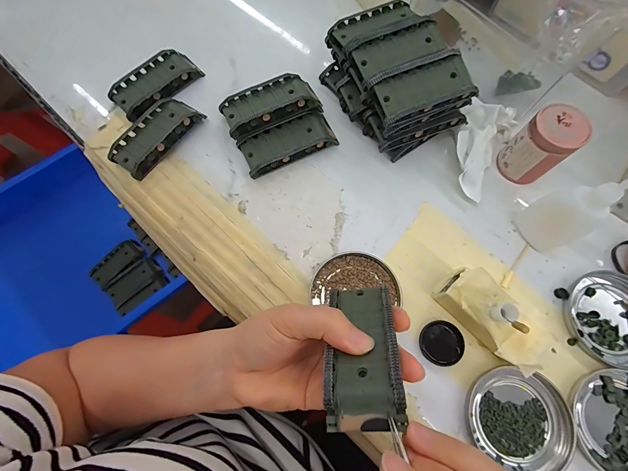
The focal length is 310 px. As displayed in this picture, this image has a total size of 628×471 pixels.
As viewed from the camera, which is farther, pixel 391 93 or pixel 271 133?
pixel 271 133

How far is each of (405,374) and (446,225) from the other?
6.68 inches

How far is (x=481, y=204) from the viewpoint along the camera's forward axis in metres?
0.309

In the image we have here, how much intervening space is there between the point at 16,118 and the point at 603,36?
150.5 centimetres

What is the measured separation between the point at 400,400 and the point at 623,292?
0.877 ft

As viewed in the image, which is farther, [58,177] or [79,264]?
[79,264]

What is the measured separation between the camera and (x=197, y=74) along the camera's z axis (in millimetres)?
353

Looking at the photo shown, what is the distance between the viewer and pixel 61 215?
0.655 m

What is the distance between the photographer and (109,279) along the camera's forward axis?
572 millimetres

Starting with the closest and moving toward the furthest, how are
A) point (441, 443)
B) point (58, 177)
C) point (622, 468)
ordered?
1. point (441, 443)
2. point (622, 468)
3. point (58, 177)

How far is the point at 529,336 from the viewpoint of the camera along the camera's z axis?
235 millimetres

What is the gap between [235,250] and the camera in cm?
28.7

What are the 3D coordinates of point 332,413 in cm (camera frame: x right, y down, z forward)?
(1.0, 9.6, 16.8)

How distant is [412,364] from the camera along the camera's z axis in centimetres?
18.1

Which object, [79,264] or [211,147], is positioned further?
[79,264]

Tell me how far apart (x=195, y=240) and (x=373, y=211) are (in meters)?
0.173

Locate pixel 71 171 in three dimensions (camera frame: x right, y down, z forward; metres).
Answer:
(-0.479, -0.126, 0.614)

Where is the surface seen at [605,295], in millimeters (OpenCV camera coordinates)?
(260, 53, 277)

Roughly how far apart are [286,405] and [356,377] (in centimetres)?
6.5

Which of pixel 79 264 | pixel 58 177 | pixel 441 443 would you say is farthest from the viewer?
pixel 79 264

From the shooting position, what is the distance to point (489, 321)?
0.242 m

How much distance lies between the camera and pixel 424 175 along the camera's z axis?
318 millimetres

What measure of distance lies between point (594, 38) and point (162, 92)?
1.405ft
